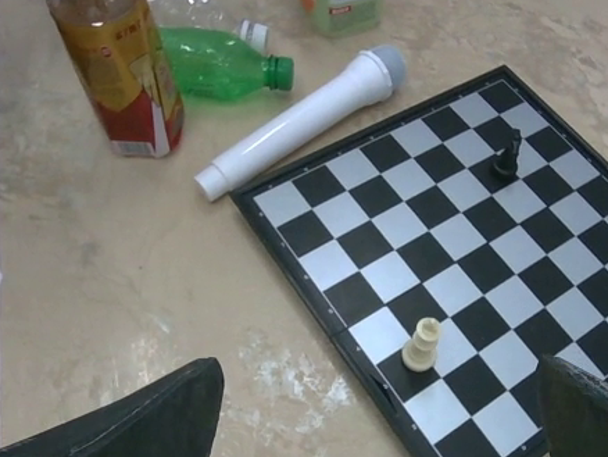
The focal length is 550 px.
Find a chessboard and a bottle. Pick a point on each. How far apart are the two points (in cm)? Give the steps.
Chessboard: pixel (394, 229), depth ≈ 45.8 cm
Bottle: pixel (96, 0), depth ≈ 37.1 cm
Offset in the image plane ≈ 25.4 cm
Depth offset = 45.8 − 37.1 = 8.7 cm
Straight-line distance = √(offset in the image plane² + depth offset²) = √(25.4² + 8.7²) = 26.8 cm
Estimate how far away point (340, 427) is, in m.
0.402
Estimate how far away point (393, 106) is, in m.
0.543
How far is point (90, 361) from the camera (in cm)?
40.7
